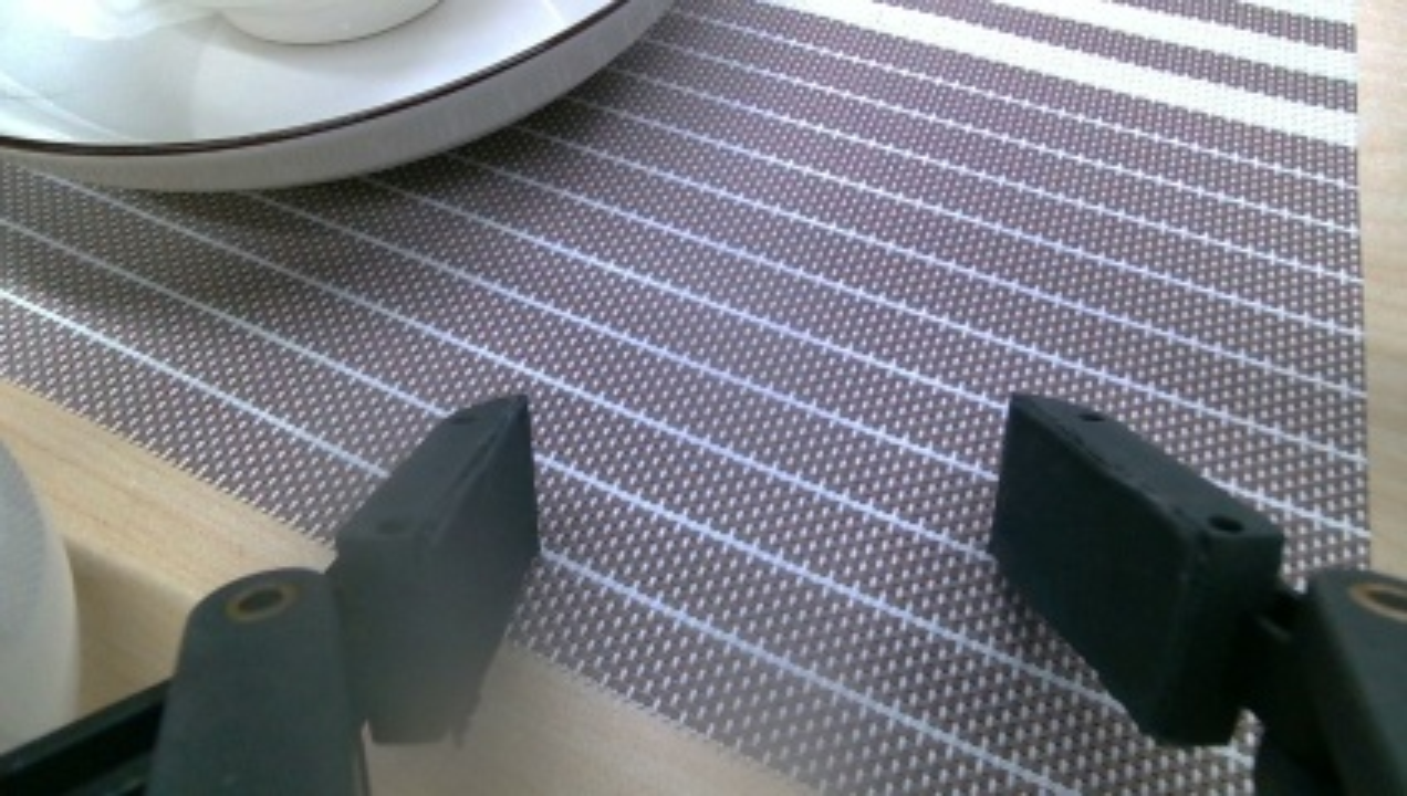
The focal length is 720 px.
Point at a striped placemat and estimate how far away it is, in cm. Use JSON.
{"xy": [871, 213], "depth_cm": 13.9}
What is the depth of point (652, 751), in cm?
9.2
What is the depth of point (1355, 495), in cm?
10.8
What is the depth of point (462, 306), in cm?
12.9
